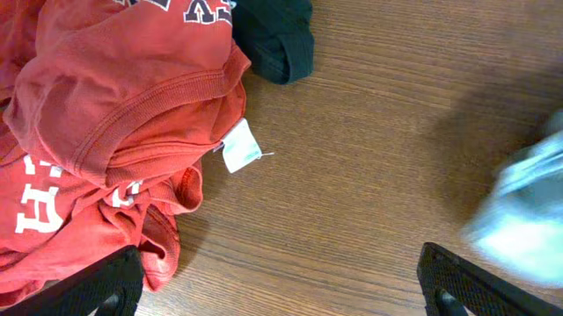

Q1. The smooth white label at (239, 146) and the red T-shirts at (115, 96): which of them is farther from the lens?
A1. smooth white label

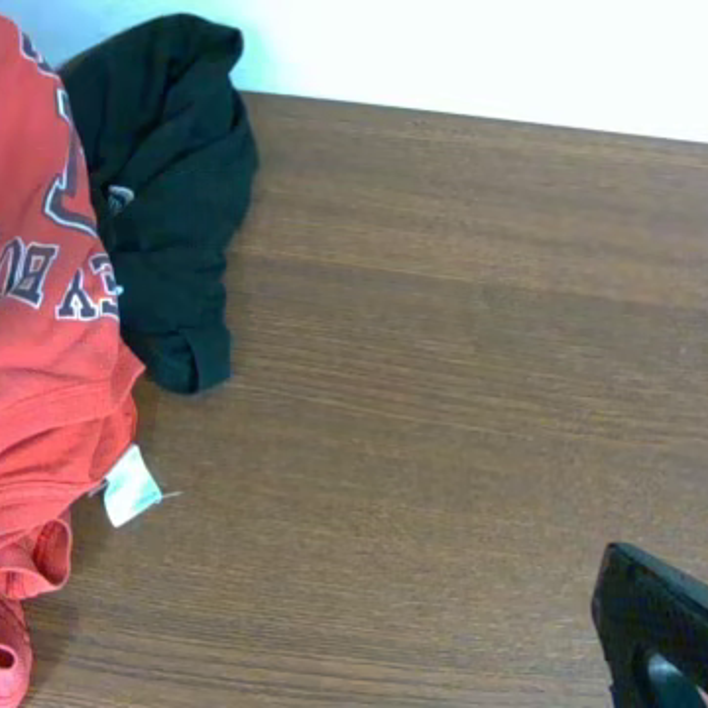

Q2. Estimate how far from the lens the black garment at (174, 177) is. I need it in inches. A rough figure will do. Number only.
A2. 16

